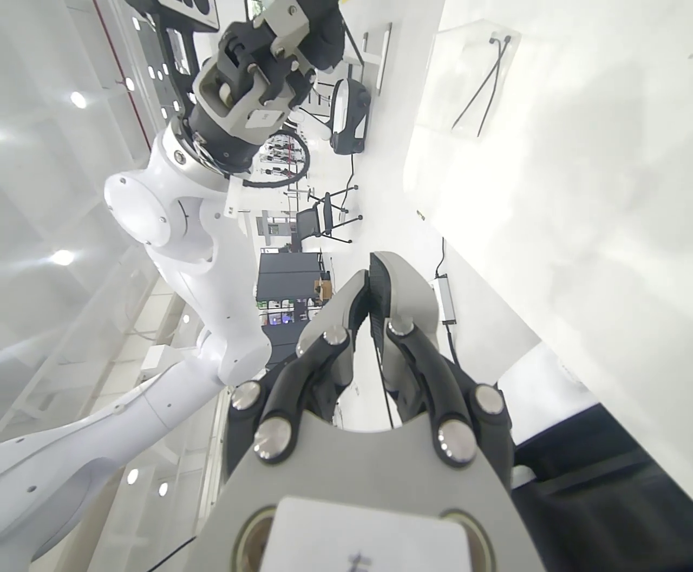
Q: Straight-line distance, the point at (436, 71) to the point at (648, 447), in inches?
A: I'd say 17.1 inches.
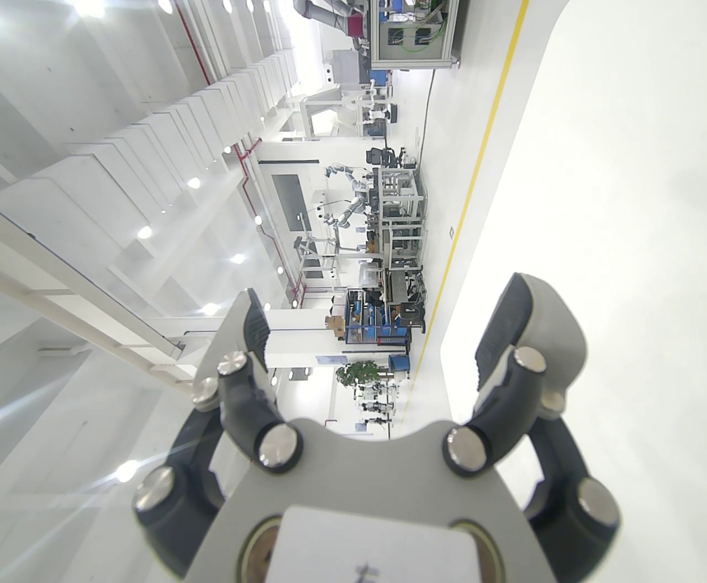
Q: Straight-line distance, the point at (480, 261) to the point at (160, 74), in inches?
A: I'd say 190.7 inches.
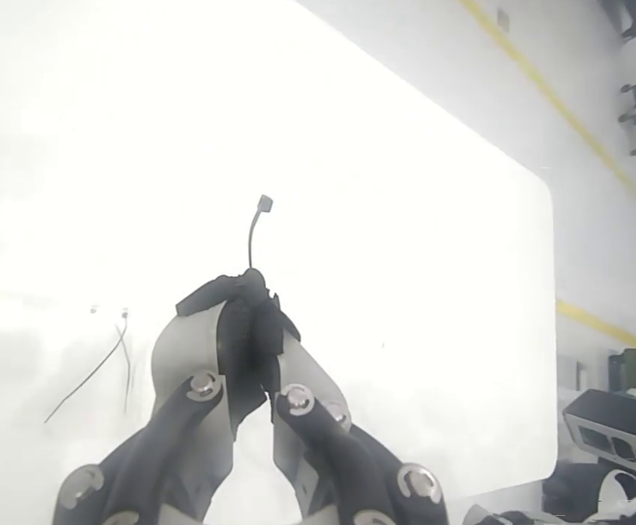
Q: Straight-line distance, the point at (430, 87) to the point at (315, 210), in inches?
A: I'd say 70.1 inches.
